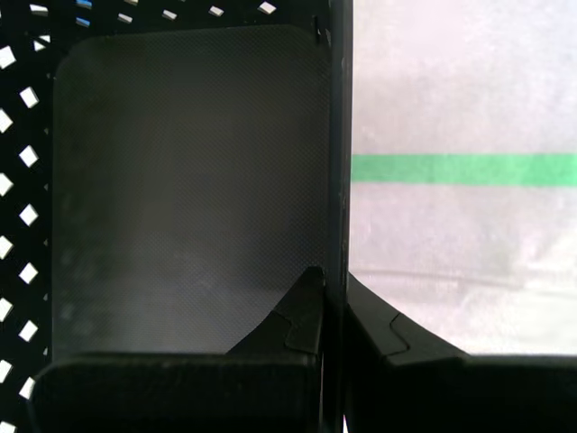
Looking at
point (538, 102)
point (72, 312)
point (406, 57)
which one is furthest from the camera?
point (406, 57)

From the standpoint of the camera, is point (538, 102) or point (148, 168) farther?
point (538, 102)

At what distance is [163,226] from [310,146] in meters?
0.081

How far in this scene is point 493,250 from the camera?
0.208 meters

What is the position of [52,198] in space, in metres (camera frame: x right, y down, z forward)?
(-0.126, -0.011, 0.180)

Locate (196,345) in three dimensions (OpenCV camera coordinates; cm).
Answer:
(-4.7, 6.1, 16.8)

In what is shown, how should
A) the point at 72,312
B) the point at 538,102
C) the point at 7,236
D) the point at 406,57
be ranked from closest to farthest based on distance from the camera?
the point at 7,236 < the point at 72,312 < the point at 538,102 < the point at 406,57

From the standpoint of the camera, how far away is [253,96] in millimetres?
161

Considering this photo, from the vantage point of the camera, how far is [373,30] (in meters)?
0.238

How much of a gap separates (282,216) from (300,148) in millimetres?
32

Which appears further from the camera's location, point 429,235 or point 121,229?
point 429,235

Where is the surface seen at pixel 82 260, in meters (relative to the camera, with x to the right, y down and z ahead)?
(-0.110, 0.021, 0.179)

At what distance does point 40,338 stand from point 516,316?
25.9 centimetres

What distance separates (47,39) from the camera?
0.172 metres

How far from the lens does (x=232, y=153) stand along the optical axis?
164 mm

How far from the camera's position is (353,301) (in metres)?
0.079

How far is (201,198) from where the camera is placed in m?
0.167

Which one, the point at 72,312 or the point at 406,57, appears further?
the point at 406,57

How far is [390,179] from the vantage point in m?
0.228

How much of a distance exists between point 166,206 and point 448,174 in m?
0.168

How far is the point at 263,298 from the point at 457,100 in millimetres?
172

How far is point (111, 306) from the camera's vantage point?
0.579ft

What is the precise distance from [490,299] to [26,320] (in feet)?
0.819
